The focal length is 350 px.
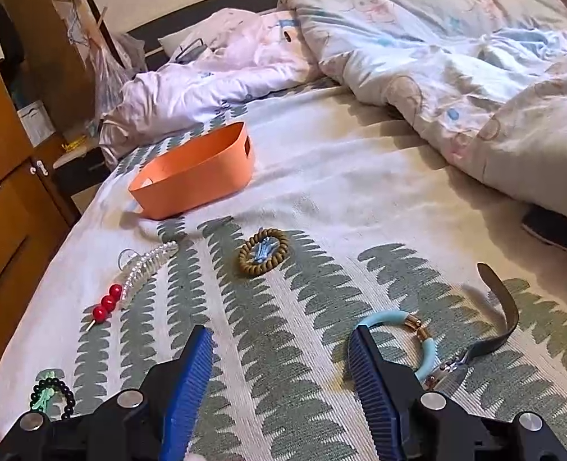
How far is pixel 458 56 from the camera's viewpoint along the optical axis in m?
0.475

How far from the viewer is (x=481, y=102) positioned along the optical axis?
381 mm

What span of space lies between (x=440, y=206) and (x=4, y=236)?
1.269 metres

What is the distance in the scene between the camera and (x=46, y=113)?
5.175ft

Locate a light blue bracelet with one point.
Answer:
(413, 336)

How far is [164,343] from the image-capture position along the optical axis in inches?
11.99

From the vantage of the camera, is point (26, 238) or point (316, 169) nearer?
point (316, 169)

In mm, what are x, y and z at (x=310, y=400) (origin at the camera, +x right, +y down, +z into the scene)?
(18, 110, 206)

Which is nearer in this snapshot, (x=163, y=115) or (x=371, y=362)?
(x=371, y=362)

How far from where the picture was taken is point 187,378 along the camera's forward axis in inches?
3.40

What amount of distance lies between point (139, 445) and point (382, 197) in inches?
14.67

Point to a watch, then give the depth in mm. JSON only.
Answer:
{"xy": [510, 315], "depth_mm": 203}

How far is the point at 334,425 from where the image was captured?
189 millimetres

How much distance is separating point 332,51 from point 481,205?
707 millimetres

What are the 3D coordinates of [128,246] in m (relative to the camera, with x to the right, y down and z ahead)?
(-0.234, 0.022, 0.489)

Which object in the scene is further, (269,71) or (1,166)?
(1,166)

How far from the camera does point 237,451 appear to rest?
0.195 m

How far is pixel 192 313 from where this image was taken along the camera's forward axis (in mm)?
326

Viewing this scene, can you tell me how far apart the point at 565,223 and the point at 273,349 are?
30.7 centimetres
